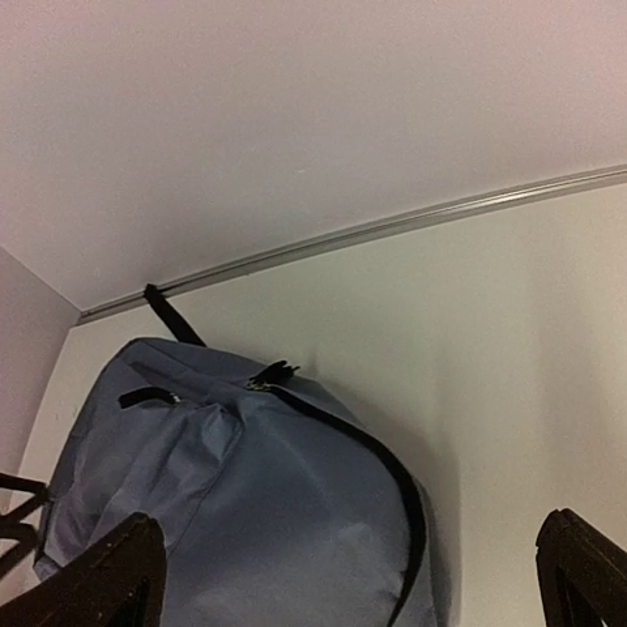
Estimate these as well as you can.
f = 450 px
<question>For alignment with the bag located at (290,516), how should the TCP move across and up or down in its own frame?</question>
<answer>left: 4.3 cm and down: 14.6 cm</answer>
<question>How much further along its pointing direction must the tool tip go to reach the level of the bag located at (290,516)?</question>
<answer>12.0 cm</answer>
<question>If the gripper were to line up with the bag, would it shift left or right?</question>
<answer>left</answer>
